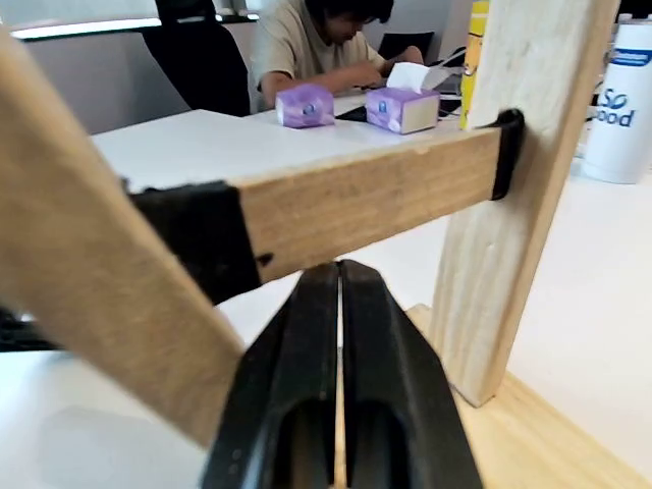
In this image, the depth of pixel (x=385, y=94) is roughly 0.619 meters.
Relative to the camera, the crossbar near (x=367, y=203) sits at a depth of 0.086 meters.
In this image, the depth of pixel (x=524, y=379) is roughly 0.179 meters.
